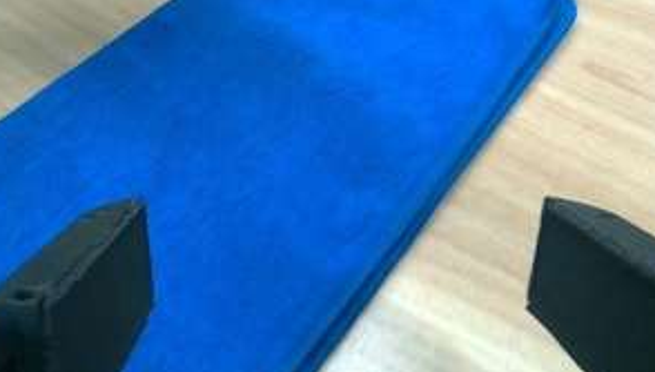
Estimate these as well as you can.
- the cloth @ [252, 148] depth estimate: 178 mm
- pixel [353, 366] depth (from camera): 138 mm
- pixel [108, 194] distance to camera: 167 mm
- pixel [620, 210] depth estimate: 166 mm
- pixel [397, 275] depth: 153 mm
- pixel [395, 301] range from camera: 149 mm
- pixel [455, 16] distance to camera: 213 mm
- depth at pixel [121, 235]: 82 mm
